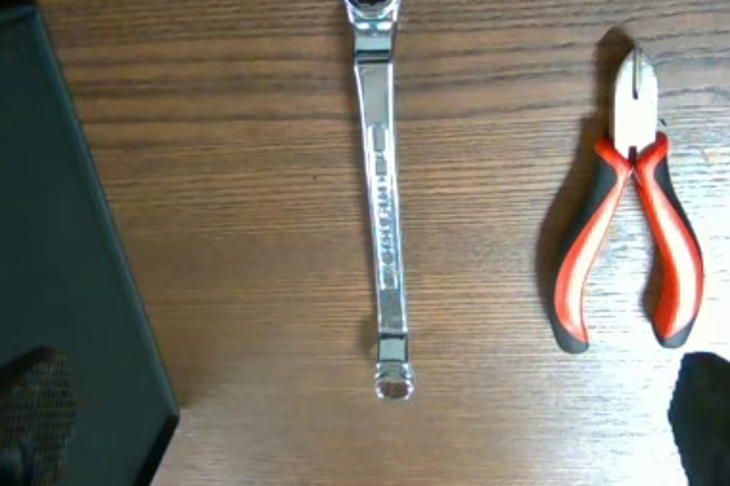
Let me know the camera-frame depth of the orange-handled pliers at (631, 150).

7.6 inches

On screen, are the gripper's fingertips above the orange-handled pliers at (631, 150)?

no

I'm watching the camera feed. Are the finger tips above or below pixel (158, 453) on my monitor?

above

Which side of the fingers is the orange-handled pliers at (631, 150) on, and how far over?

right by 3.1 inches

